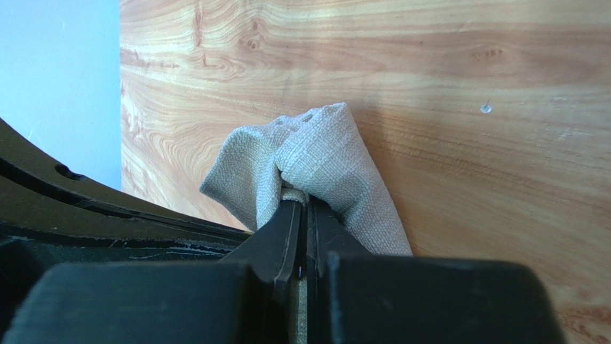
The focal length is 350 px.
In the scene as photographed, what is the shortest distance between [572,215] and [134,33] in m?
0.490

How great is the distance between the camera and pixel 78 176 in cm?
11.8

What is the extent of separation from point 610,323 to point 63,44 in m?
0.656

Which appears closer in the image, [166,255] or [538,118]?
[538,118]

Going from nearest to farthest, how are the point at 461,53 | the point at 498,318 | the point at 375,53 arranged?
the point at 498,318 → the point at 461,53 → the point at 375,53

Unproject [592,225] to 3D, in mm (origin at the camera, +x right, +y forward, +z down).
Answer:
(70, 84, 13)

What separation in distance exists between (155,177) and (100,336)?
0.400 m

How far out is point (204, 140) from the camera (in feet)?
0.895

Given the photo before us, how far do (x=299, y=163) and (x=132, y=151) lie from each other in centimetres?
44.6

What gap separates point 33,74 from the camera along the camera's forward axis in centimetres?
50.5

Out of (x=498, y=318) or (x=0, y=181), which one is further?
(x=0, y=181)

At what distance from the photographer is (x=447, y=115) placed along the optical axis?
4.37 inches

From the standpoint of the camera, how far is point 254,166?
133mm

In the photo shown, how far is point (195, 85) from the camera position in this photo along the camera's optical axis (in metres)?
0.281

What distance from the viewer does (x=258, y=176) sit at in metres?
0.133

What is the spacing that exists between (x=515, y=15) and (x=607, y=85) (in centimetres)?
2.9

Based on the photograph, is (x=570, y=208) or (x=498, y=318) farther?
(x=570, y=208)

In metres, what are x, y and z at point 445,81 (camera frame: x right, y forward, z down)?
(0.045, 0.110, -0.029)

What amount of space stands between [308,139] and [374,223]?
1.45 inches

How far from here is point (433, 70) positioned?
0.372 feet

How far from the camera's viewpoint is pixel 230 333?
0.033 meters

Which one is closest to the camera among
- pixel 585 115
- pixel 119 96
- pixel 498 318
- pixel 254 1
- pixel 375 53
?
pixel 498 318

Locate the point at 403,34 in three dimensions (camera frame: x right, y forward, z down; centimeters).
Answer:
(3.5, 12.1, -4.9)
